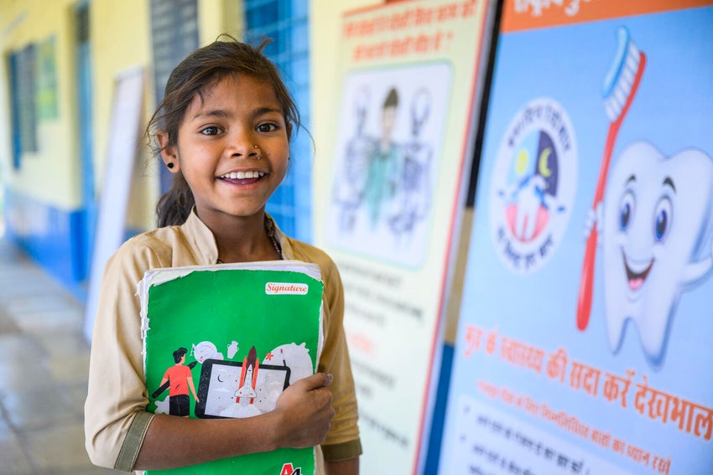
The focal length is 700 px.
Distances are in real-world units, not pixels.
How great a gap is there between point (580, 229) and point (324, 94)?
163 cm

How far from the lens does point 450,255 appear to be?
2.04 metres

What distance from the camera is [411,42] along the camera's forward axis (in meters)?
2.26

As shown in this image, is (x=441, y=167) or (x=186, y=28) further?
(x=186, y=28)

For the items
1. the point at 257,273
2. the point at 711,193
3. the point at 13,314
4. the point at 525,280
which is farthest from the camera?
the point at 13,314

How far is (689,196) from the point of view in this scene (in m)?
1.40

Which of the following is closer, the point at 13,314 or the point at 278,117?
the point at 278,117

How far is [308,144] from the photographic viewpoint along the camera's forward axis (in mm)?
3352

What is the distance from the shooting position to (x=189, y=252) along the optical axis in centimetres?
105

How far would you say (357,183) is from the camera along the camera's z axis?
7.98 feet

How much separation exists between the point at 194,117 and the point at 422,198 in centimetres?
122

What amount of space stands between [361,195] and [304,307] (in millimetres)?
1406

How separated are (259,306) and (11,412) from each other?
11.3 feet

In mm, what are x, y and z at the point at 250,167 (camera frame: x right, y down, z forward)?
(-155, -103, 1024)

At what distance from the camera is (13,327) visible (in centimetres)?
573

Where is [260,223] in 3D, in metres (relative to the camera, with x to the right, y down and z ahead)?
(-0.16, -0.02, 1.15)

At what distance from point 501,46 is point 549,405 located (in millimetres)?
942

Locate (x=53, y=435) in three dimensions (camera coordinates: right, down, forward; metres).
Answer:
(-1.53, 1.00, 3.53)

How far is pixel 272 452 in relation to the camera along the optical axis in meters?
1.03

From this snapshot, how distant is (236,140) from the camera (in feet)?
3.34

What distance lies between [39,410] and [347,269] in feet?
7.79

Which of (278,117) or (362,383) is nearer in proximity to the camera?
(278,117)

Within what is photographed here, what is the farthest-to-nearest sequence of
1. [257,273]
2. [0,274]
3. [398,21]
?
[0,274]
[398,21]
[257,273]
